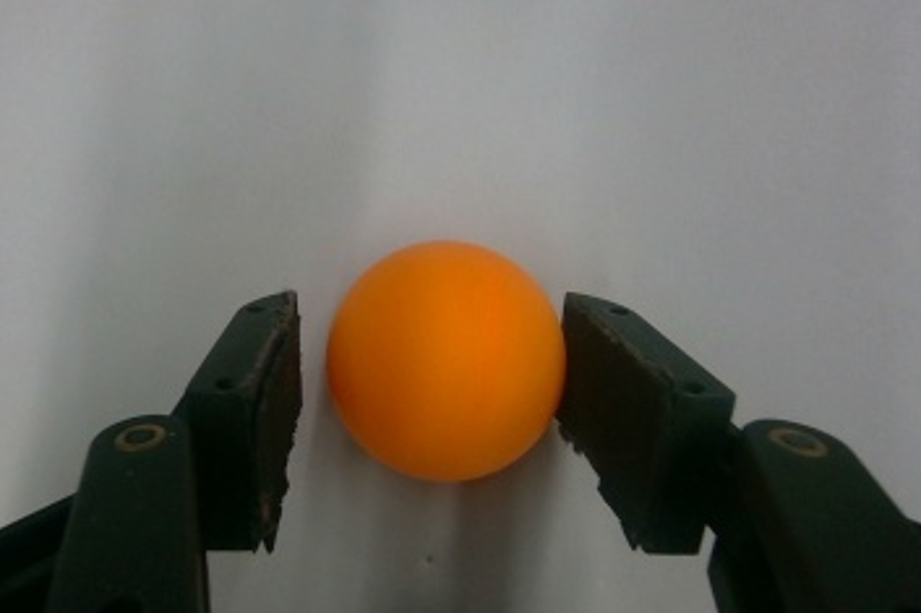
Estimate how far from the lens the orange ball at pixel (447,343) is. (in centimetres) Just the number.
8.7
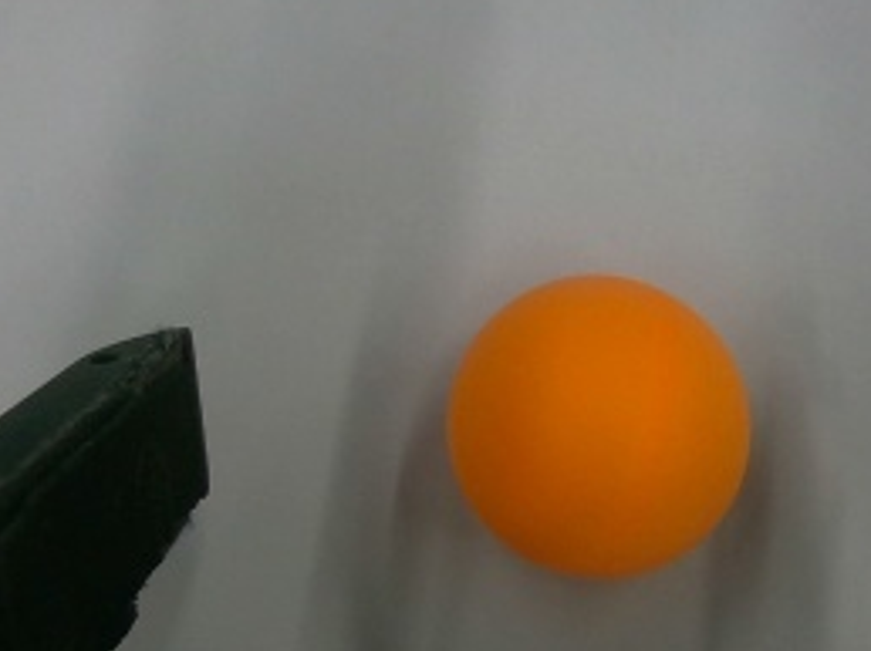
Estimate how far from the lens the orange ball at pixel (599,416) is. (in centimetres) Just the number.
8.9
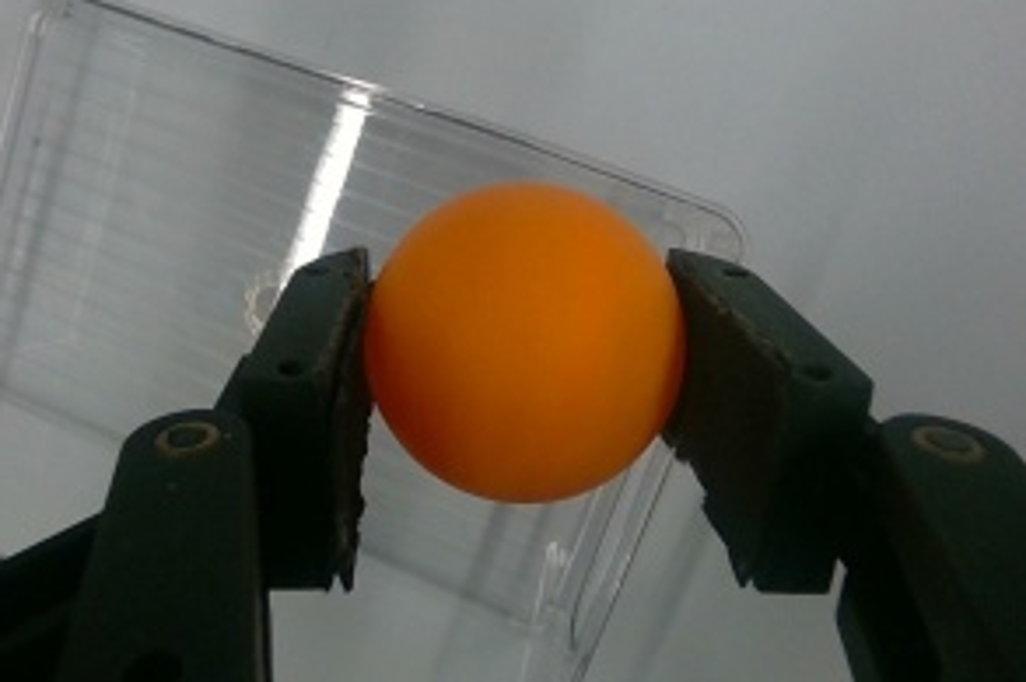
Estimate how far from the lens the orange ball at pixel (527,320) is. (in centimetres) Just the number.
7.6
